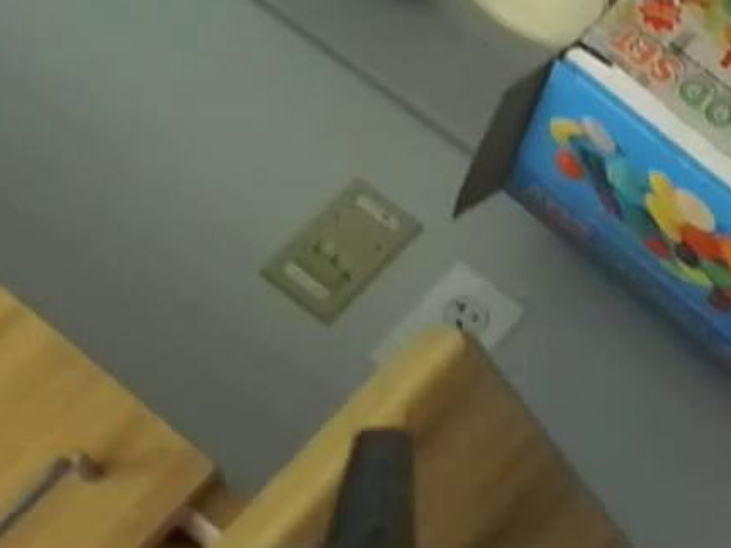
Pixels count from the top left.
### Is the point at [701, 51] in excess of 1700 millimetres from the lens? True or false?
False

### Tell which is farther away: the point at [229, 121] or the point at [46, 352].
The point at [229, 121].

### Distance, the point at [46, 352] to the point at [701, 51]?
I'd say 405 millimetres.

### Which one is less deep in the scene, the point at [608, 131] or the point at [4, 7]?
the point at [608, 131]

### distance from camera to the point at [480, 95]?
1029 millimetres, roughly.

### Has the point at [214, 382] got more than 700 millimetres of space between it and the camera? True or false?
True

